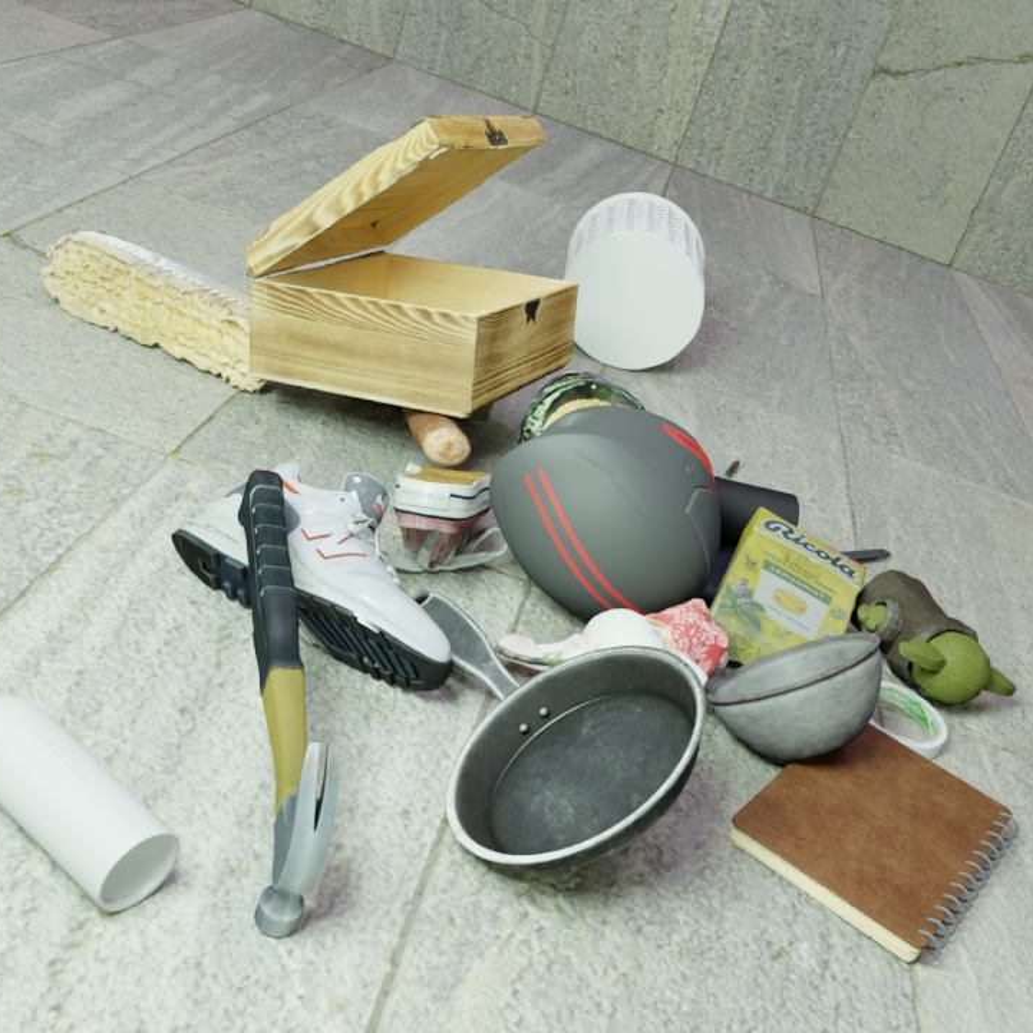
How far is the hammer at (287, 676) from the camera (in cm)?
82.7
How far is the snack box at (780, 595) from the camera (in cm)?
119.4
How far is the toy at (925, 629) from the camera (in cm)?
123.6
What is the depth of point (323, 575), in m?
0.943
